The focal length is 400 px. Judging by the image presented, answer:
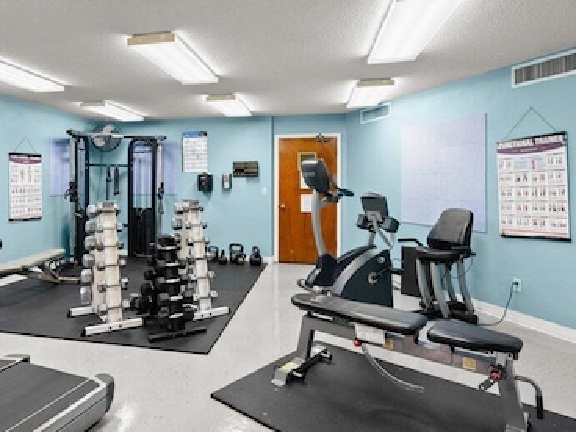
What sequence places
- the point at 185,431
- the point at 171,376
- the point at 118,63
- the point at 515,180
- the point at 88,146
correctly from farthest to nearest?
1. the point at 88,146
2. the point at 515,180
3. the point at 118,63
4. the point at 171,376
5. the point at 185,431

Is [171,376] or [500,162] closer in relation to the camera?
[171,376]

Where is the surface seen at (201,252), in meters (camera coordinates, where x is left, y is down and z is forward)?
(0.93, 0.37, 4.12)

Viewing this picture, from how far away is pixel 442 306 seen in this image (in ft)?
14.0

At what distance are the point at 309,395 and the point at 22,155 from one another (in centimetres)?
494

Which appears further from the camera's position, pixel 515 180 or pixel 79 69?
pixel 515 180

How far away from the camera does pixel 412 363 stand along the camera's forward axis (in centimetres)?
333

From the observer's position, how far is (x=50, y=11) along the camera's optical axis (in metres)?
2.35

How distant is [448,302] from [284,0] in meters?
3.36

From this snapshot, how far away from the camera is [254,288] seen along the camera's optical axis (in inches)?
208

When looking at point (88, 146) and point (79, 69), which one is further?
point (88, 146)

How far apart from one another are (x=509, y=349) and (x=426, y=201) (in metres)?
3.24

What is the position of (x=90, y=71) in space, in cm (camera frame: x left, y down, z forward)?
(206, -150, 372)

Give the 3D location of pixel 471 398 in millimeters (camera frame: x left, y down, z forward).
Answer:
(-1081, 1100, 2875)

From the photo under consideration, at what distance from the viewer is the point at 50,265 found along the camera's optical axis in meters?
5.22

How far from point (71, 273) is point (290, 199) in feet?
12.0

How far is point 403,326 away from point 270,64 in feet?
8.61

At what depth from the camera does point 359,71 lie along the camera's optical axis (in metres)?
4.22

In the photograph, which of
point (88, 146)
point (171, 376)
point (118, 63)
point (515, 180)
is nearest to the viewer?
point (171, 376)

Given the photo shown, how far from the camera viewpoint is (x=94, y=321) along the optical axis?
3.74 metres

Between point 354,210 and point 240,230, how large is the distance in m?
1.93

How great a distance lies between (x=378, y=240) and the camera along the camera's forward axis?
626 cm

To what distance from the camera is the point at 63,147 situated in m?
5.98
